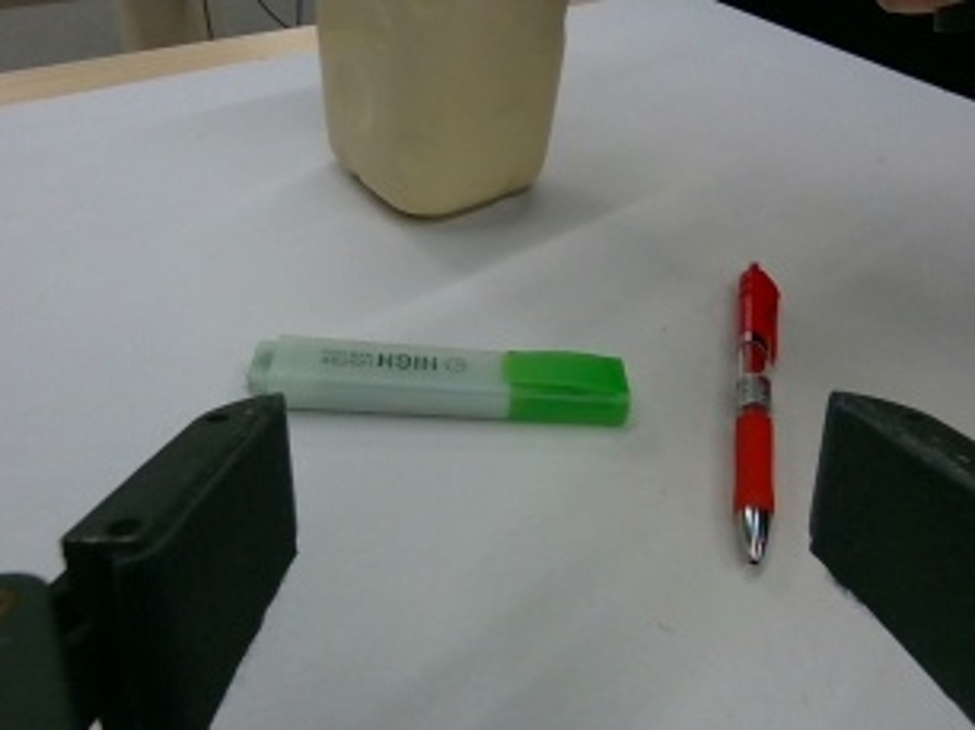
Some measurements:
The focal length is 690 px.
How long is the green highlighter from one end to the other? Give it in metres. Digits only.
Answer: 0.119
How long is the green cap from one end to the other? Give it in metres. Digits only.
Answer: 0.039
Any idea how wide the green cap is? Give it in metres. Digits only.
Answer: 0.024
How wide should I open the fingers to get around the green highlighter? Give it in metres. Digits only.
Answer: 0.022
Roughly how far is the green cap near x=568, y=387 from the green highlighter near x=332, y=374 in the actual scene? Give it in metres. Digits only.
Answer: 0.075
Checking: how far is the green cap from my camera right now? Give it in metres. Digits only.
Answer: 0.223
